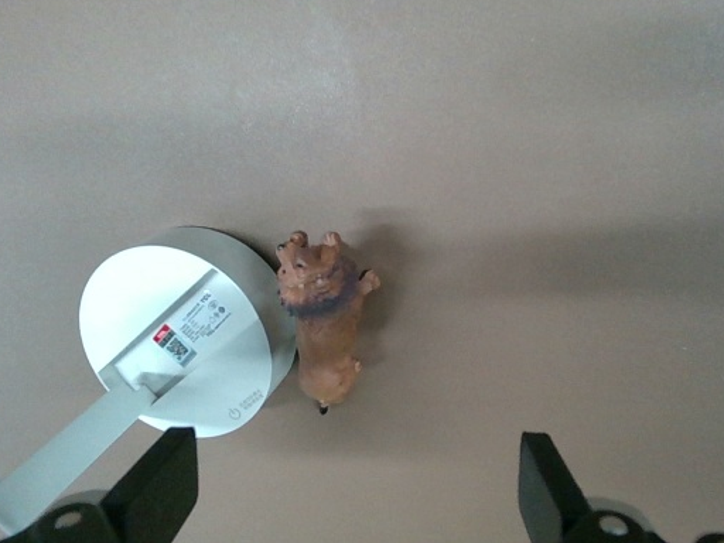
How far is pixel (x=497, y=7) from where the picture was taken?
Roughly 9.5 inches.
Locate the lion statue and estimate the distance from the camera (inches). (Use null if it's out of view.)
(x=323, y=318), 9.5 inches
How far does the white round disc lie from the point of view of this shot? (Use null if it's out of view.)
About 12.3 inches.
